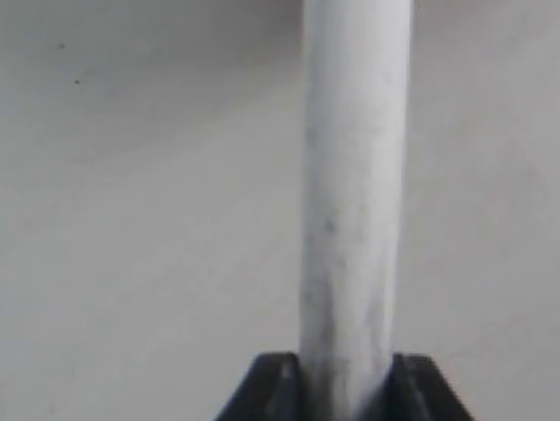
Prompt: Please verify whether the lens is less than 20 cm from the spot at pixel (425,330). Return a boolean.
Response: false

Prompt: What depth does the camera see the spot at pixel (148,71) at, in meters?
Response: 0.316 m

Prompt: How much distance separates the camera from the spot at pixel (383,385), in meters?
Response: 0.105 m

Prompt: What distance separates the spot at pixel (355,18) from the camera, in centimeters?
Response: 9.8 cm

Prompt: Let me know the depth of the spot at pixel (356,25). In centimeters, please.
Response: 9.8 cm

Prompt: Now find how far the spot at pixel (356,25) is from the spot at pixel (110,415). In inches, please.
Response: 9.9 in

